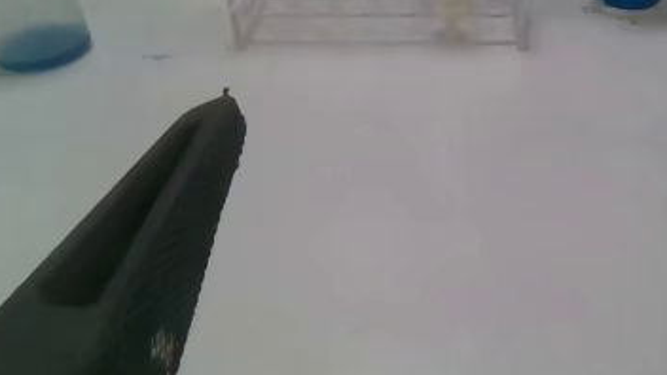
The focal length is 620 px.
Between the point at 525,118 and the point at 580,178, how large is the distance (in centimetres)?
6.7

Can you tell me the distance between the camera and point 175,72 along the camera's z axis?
0.49 metres

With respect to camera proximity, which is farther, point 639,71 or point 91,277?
point 639,71

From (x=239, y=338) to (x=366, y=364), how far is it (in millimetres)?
63

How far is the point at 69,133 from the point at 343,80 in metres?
0.19

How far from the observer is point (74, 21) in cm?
51.1

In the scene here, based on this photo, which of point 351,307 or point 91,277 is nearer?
point 91,277

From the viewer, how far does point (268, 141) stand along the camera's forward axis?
415mm

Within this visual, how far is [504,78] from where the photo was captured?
0.44 m

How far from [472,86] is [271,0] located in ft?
0.63

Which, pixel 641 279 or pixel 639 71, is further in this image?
pixel 639 71

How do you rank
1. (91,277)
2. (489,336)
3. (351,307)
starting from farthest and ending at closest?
(351,307), (489,336), (91,277)

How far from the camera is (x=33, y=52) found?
19.75 inches

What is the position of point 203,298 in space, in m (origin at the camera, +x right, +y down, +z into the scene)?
(-0.063, 0.055, 0.325)

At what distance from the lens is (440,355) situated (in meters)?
0.28

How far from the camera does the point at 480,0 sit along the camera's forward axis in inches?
18.88

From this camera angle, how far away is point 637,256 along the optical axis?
1.007ft

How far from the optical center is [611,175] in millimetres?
353

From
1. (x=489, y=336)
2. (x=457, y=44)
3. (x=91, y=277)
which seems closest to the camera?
(x=91, y=277)

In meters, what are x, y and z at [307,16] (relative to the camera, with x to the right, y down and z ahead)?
(-0.020, -0.142, 0.511)

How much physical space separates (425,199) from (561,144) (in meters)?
0.10

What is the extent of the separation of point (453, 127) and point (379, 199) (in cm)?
8.3

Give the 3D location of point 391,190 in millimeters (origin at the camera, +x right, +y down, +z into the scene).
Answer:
(35, 2, 367)
